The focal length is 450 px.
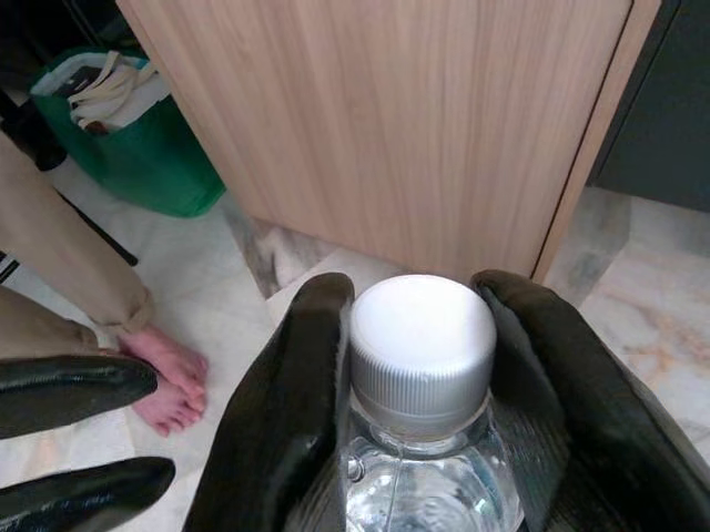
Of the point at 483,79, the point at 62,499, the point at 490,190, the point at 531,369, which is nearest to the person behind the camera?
the point at 531,369

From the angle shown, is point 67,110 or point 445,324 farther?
point 67,110

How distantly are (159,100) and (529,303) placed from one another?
941 millimetres

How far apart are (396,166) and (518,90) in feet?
0.610

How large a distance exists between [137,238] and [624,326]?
0.978m

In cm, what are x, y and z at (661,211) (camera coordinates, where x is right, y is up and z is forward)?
(58.0, 9.2, 84.0)

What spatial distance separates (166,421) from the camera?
0.770 meters

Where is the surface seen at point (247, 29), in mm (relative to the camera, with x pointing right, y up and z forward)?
(-107, 237, 462)

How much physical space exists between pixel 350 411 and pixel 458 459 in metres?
0.029

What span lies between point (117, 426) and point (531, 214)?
0.770 metres

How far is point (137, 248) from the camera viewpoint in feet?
3.258

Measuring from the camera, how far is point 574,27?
31.8 centimetres

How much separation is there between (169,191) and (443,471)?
981 millimetres

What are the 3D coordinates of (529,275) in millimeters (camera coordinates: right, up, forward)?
(238, -20, 604)

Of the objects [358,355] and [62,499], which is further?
[62,499]

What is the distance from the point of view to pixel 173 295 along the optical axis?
91.7 centimetres

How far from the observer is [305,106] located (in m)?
0.526

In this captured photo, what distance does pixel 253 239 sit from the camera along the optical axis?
0.951 m

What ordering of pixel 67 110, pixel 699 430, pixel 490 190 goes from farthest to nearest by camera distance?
pixel 67 110 > pixel 699 430 > pixel 490 190

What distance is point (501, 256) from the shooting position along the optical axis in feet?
1.958

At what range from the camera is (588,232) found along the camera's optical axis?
840mm

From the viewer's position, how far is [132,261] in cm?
96.5

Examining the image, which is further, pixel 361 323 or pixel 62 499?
pixel 62 499
